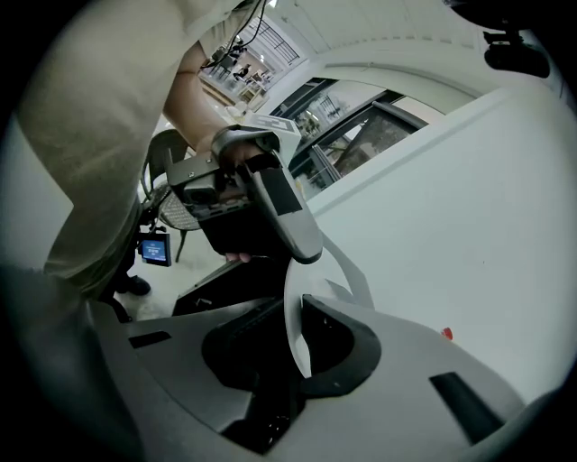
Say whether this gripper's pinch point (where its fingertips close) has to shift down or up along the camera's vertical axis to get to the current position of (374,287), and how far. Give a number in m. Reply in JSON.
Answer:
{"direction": "down", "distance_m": 0.139}

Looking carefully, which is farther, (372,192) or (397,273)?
(372,192)

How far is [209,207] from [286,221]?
0.290 ft

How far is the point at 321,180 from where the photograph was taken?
46.09 inches

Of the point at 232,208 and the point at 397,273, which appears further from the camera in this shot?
the point at 397,273

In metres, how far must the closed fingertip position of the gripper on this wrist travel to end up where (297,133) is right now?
0.165

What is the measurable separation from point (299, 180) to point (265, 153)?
1382mm

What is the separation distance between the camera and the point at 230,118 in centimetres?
151.6

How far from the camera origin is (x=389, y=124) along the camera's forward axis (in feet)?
2.791

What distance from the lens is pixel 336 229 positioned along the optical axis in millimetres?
577

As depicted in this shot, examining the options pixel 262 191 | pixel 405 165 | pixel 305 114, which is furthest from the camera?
pixel 305 114

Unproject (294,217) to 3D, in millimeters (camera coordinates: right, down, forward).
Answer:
(0, -10, 98)

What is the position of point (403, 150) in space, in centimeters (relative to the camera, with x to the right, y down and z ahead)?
(46.8, -35.1, 44.4)

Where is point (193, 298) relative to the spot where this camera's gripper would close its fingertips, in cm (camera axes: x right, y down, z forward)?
(-47.8, 26.6, 41.6)

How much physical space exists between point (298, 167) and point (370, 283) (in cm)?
136.3

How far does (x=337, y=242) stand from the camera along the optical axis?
0.556 meters

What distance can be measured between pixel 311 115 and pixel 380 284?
236.8cm

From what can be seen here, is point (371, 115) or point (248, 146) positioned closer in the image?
point (248, 146)

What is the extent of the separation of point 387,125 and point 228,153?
140.9cm

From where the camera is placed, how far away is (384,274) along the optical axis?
0.403 m

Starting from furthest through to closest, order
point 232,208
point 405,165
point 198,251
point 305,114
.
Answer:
point 305,114 > point 198,251 > point 405,165 > point 232,208

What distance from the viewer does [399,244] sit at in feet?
1.320

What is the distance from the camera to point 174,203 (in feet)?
2.039

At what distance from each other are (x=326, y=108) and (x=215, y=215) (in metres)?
2.309

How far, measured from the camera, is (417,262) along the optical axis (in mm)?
349

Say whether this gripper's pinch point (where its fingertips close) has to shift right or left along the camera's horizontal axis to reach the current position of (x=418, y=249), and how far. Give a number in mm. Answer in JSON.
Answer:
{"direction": "right", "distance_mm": 417}

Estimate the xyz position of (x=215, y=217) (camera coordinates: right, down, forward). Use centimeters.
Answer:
(-8.1, -1.4, 12.6)
